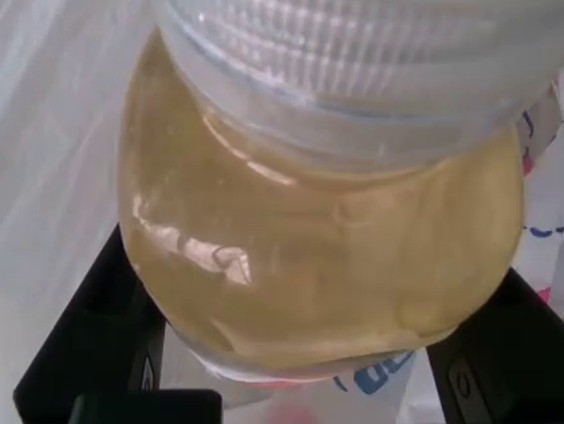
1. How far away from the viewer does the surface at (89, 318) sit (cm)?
7.4 cm.
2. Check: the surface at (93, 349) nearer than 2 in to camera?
Nope.
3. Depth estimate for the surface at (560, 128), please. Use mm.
146 mm.
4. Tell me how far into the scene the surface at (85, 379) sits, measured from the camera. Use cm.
6.6 cm.
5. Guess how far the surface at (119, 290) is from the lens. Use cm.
8.0 cm.
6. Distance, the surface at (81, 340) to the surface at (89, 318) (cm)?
0.4 cm.
